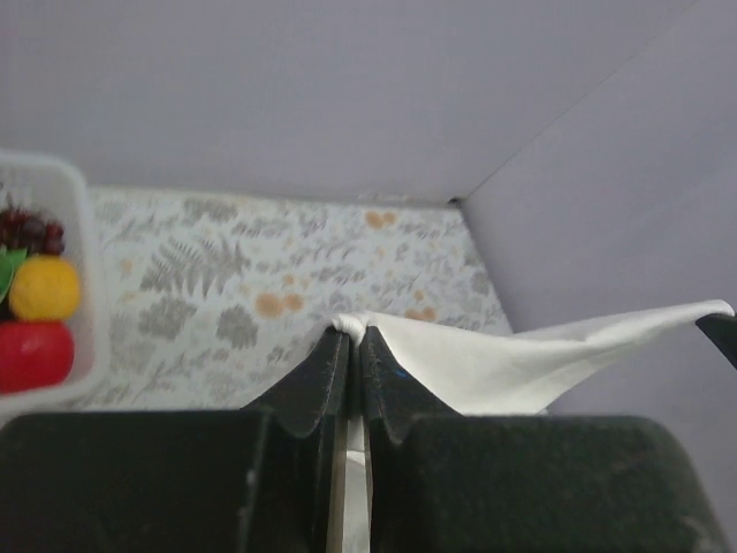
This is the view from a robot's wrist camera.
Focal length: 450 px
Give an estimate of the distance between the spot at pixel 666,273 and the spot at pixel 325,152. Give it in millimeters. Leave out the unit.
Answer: 581
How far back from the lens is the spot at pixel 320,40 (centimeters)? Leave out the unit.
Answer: 52.7
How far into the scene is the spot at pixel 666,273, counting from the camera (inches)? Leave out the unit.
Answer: 28.3
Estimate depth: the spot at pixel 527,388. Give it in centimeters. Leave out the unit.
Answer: 25.3
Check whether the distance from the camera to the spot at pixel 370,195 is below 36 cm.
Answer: no
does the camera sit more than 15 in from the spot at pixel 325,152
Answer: yes
